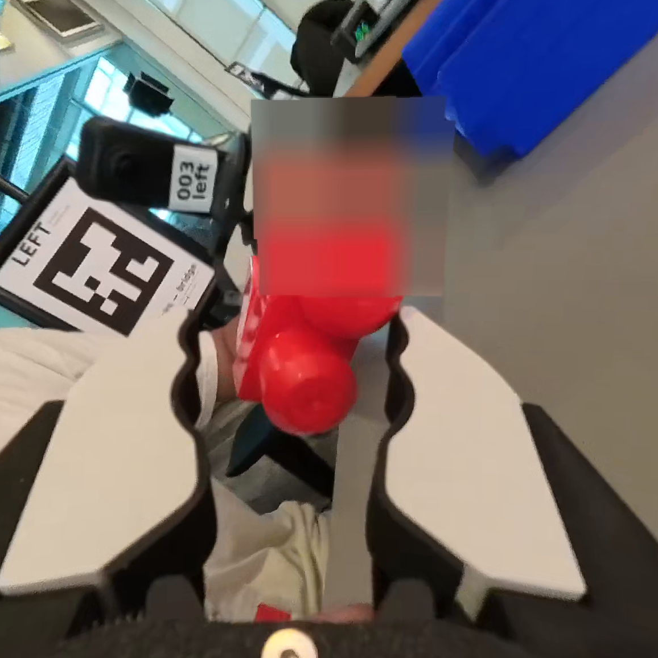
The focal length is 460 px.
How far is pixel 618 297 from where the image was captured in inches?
9.37

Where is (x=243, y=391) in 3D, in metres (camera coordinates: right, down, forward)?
(-0.026, 0.019, 0.135)

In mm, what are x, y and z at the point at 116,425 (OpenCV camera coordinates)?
(-40, 18, 81)

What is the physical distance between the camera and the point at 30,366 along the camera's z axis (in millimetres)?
457

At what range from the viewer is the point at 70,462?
73 millimetres

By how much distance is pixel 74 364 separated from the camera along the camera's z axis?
481 mm

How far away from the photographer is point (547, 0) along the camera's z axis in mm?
322

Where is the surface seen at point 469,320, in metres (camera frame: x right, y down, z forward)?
(0.093, -0.004, 0.320)

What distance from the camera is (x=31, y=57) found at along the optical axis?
3.42 metres

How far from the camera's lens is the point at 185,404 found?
9.2cm

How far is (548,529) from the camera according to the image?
0.07m

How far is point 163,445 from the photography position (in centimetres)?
7.7
